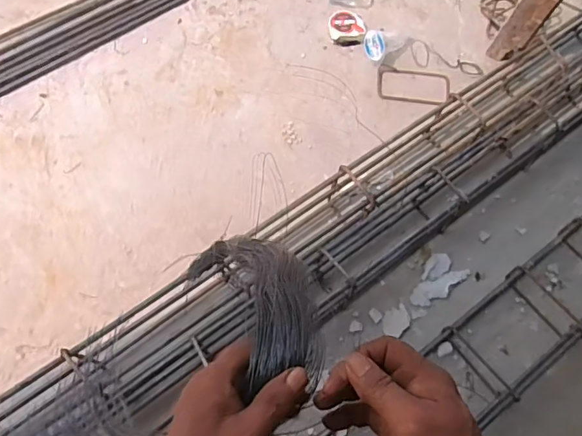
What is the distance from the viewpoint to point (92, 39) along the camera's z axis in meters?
1.17

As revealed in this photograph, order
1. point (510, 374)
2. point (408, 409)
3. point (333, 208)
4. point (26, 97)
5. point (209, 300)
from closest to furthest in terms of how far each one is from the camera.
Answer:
point (408, 409) → point (209, 300) → point (510, 374) → point (333, 208) → point (26, 97)

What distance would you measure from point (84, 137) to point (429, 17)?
2.794 feet

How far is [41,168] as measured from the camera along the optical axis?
1.01 meters

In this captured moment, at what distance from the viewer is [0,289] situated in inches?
35.35

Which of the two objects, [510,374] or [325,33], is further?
[325,33]

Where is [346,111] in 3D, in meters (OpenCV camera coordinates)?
(0.121, -0.230, 1.050)

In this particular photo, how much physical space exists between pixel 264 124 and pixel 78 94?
1.355ft

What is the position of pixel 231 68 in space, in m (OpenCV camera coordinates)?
(-0.133, -0.336, 1.113)

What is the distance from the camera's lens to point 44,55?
115.2 cm

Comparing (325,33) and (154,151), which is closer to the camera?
(154,151)

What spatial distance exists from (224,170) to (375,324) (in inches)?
16.62

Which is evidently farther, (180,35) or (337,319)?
(180,35)

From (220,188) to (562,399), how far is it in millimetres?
716

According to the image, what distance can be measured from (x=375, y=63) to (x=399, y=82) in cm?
7.3

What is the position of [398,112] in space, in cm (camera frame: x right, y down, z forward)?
(23.4, -22.8, 104.7)

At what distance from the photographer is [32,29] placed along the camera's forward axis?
1.19 metres

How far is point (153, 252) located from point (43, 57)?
572mm

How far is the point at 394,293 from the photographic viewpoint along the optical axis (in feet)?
2.87

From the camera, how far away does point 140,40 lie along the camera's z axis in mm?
1167

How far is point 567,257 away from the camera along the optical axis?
0.89 m

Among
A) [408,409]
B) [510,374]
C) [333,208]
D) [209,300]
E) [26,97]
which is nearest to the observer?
[408,409]

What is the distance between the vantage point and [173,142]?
1027 millimetres
